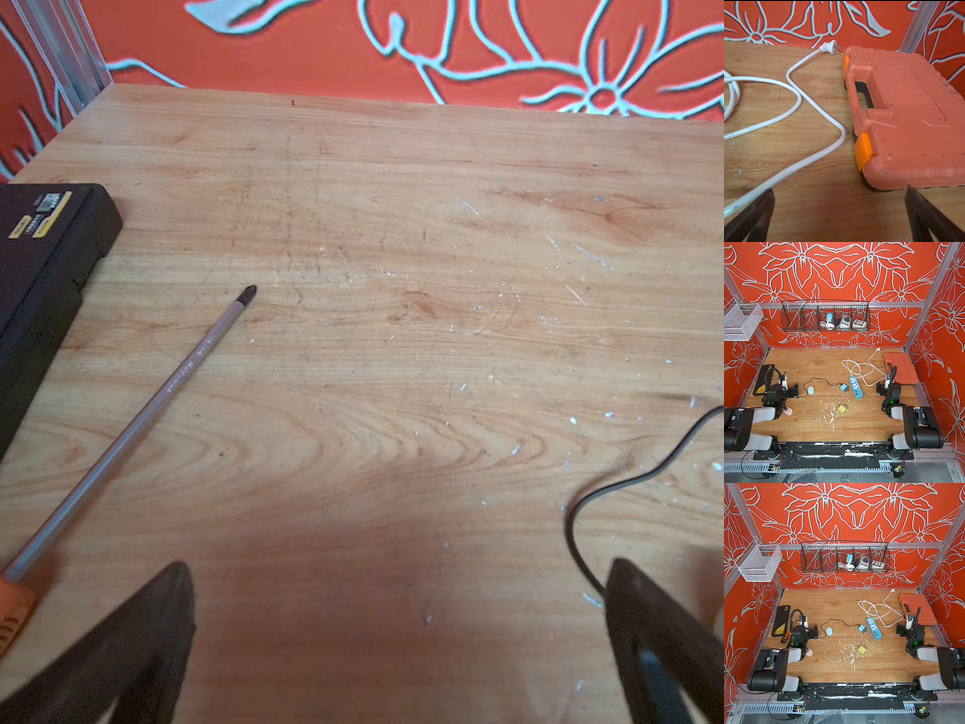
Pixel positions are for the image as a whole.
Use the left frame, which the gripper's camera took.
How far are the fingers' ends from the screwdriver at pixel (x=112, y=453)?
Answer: 14.3cm
